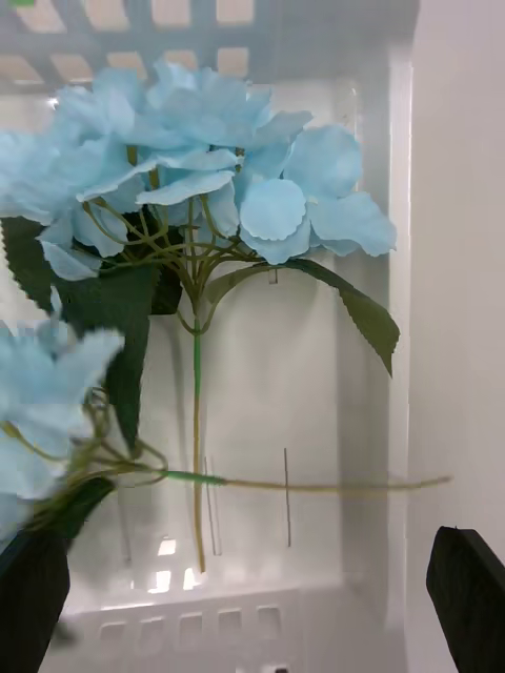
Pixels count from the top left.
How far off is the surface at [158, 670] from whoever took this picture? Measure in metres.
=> 0.237 metres
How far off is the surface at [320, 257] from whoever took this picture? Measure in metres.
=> 0.243 metres
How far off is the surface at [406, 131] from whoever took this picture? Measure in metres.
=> 0.204 metres
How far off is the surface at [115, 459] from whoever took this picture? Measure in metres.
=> 0.257 metres
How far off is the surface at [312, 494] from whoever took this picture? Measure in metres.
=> 0.274 metres
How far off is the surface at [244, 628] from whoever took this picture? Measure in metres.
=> 0.260 metres
